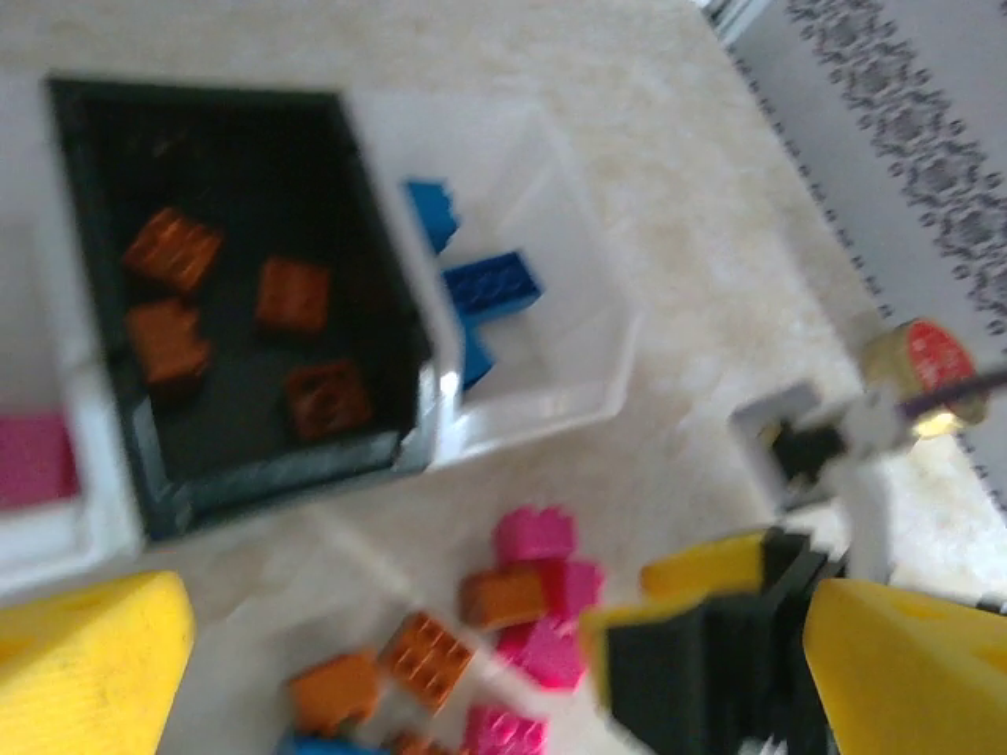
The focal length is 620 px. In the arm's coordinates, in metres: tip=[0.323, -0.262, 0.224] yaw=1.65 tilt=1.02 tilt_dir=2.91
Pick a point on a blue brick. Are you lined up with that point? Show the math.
Blue brick: at (491, 290)
Where the gripper would land, going straight down: (277, 670)
Error right in the picture ≈ 0.082 m
Error up in the picture ≈ 0.202 m
Picture right, in the arm's axes = (cos(yaw), sin(yaw)) = (cos(1.65), sin(1.65)) = (-0.079, 0.997)
Picture up, in the arm's axes = (-sin(yaw), cos(yaw)) = (-0.997, -0.079)
Move = error right × picture right + error up × picture up = 0.082 × (-0.079, 0.997) + 0.202 × (-0.997, -0.079) = (-0.208, 0.066) m
New position = tip + move = (0.323, -0.262) + (-0.208, 0.066) = (0.115, -0.196) m
Distance to move = √((-0.208)² + 0.066²) = 0.218 m
Lined up (within 0.02 m)? 0.218 ≥ 0.02, so no
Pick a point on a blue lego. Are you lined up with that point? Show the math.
Blue lego: at (431, 200)
Where the gripper would land, going straight down: (277, 670)
Error right in the picture ≈ 0.038 m
Error up in the picture ≈ 0.242 m
Picture right, in the arm's axes = (cos(yaw), sin(yaw)) = (cos(1.65), sin(1.65)) = (-0.079, 0.997)
Picture up, in the arm's axes = (-sin(yaw), cos(yaw)) = (-0.997, -0.079)
Move = error right × picture right + error up × picture up = 0.038 × (-0.079, 0.997) + 0.242 × (-0.997, -0.079) = (-0.244, 0.019) m
New position = tip + move = (0.323, -0.262) + (-0.244, 0.019) = (0.079, -0.243) m
Distance to move = √((-0.244)² + 0.019²) = 0.245 m
Lined up (within 0.02 m)? 0.245 ≥ 0.02, so no
